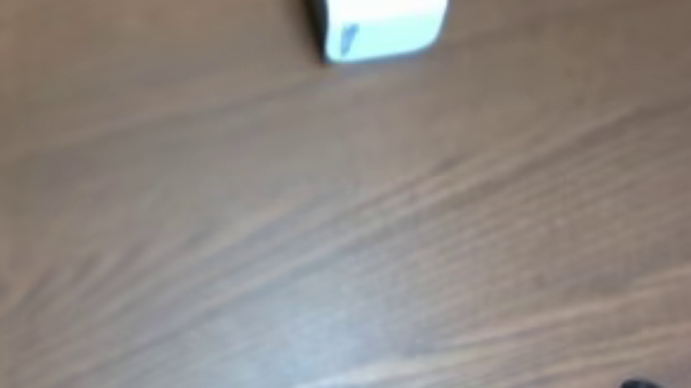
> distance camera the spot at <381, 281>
20.7 in.
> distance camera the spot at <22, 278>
18.9 in.
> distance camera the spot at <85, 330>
18.7 in.
